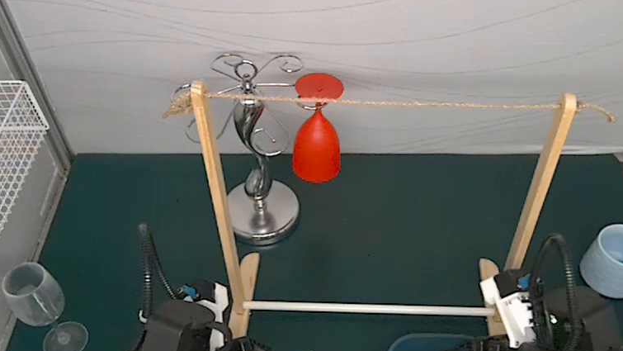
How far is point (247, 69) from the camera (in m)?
0.895
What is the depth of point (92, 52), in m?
1.053
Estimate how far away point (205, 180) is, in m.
0.763
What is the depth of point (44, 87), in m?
1.115
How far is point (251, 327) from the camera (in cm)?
99.0
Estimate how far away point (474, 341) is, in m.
0.718
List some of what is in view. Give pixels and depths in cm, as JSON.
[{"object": "clear glass cup", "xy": [35, 298], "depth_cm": 88.2}]
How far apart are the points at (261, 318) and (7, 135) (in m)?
0.475
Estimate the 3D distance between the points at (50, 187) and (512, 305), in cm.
93.9
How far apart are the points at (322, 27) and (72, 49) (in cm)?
44.0
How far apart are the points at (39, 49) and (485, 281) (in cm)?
86.9
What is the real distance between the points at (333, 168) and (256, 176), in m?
0.141
